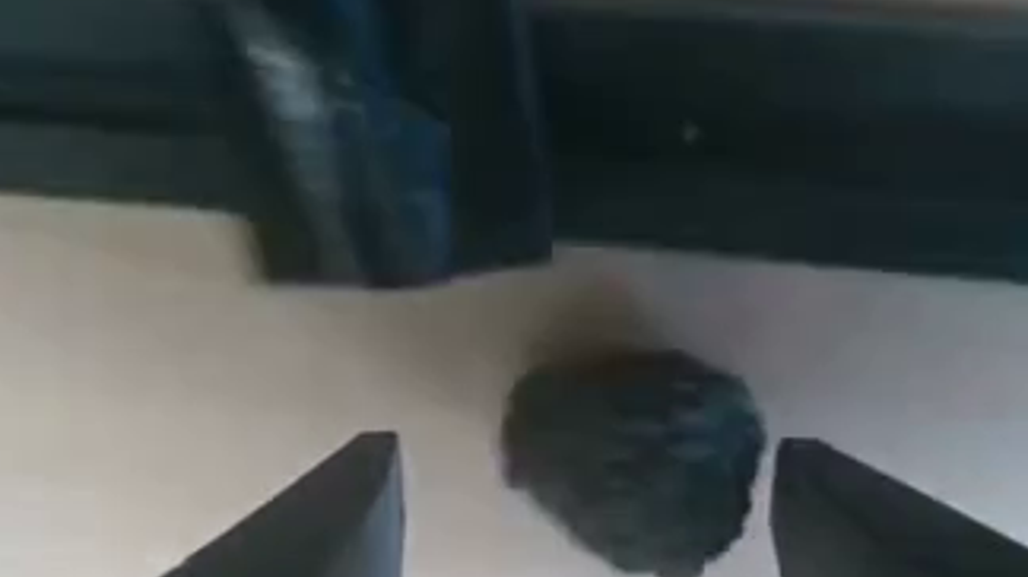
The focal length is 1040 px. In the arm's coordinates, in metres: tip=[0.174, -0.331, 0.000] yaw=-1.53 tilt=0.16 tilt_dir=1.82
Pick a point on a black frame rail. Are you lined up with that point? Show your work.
Black frame rail: at (131, 77)
Where the gripper would land: (601, 514)
Gap right in the image: about -0.040 m
Gap up in the image: about 0.046 m
Image right, in the arm's axes = (cos(yaw), sin(yaw)) = (cos(-1.53), sin(-1.53)) = (0.041, -0.999)
Image up, in the arm's axes = (-sin(yaw), cos(yaw)) = (0.999, 0.041)
Move = gap right * image right + gap up * image up = -0.040 * (0.041, -0.999) + 0.046 * (0.999, 0.041) = (0.044, 0.042) m
New position = tip + move = (0.174, -0.331) + (0.044, 0.042) = (0.218, -0.289) m
Length of the move = sqrt(0.044^2 + 0.042^2) = 0.061 m
Lined up (within 0.02 m)? 0.061 >= 0.02, so no
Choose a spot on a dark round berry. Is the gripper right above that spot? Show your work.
Dark round berry: at (636, 461)
Where the gripper would land: (601, 514)
Gap right in the image: about 0.003 m
Gap up in the image: about 0.009 m
Image right, in the arm's axes = (cos(yaw), sin(yaw)) = (cos(-1.53), sin(-1.53)) = (0.041, -0.999)
Image up, in the arm's axes = (-sin(yaw), cos(yaw)) = (0.999, 0.041)
Move = gap right * image right + gap up * image up = 0.003 * (0.041, -0.999) + 0.009 * (0.999, 0.041) = (0.009, -0.003) m
New position = tip + move = (0.174, -0.331) + (0.009, -0.003) = (0.183, -0.334) m
Length of the move = sqrt(0.009^2 + (-0.003)^2) = 0.009 m
Lined up (within 0.02 m)? 0.009 < 0.02, so yes
